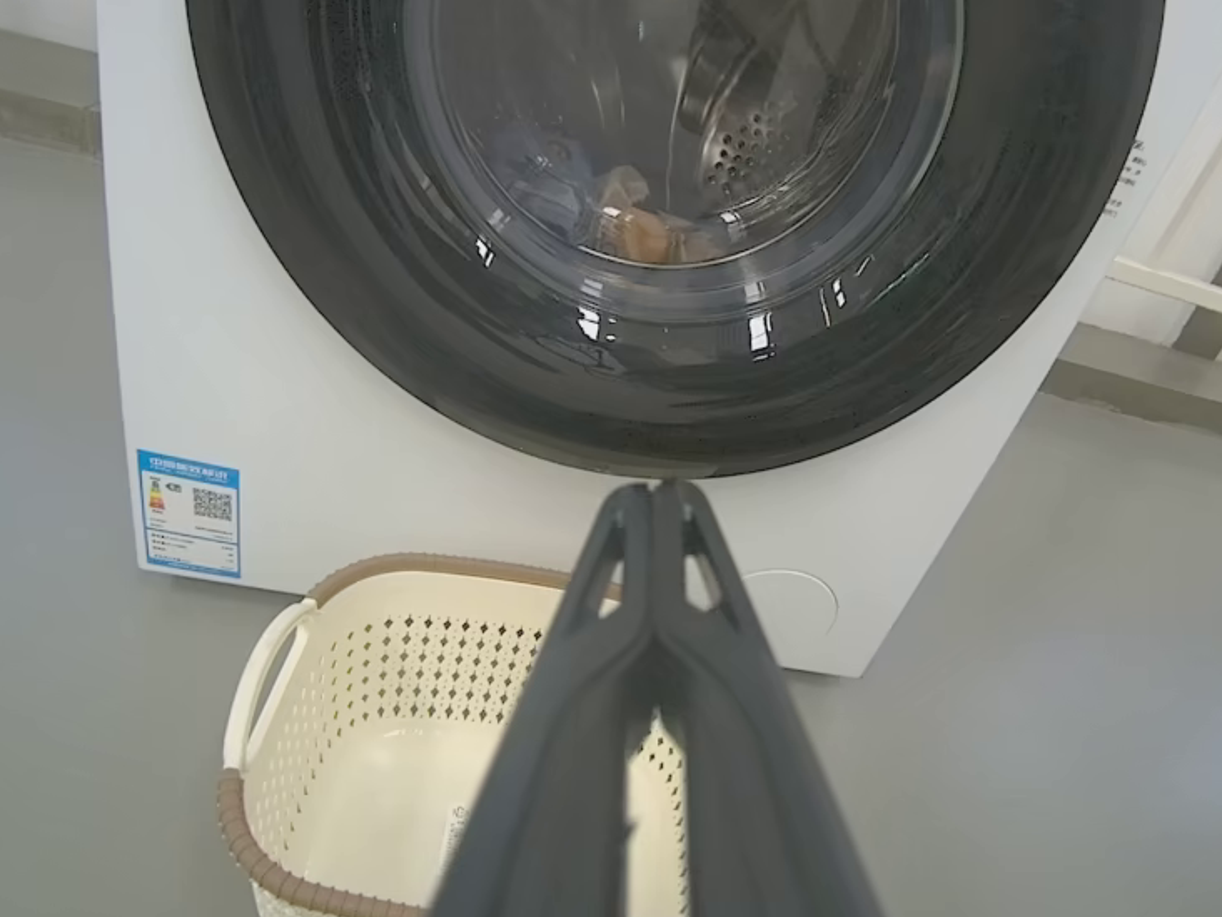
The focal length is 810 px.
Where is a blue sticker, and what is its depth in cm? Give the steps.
Position in the image: (191, 491)
Edges: (142, 514), (239, 514)
Size in pixels = 239 − 142 = 97 px
Actual size ≈ 6.4 cm
Distance from the camera = focal length × actual size / size in pixels = 810 × 6.4 / 97 = 53.4 cm
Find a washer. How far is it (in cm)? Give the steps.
Position in the image: (645, 86)
Edges: (109, 227), (1127, 227)
Size in pixels = 1127 − 109 = 1018 px
Actual size ≈ 57.1 cm
Distance from the camera = focal length × actual size / size in pixels = 810 × 57.1 / 1018 = 45.4 cm
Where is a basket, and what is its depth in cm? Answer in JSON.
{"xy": [369, 742], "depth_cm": 51.6}
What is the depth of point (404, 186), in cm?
42.7
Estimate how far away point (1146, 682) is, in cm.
80.0
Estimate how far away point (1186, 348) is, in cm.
149.8
